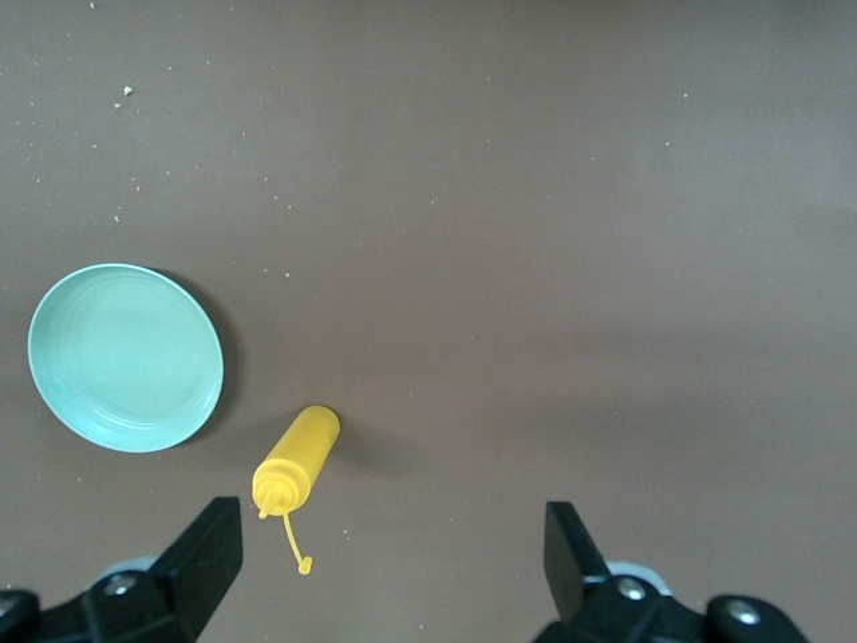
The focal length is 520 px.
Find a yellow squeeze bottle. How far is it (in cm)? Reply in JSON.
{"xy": [284, 478], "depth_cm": 40.8}
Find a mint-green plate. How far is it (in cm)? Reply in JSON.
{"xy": [126, 355], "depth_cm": 54.2}
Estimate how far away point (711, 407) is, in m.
0.548
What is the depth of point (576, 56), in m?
0.483
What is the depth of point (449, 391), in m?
0.546
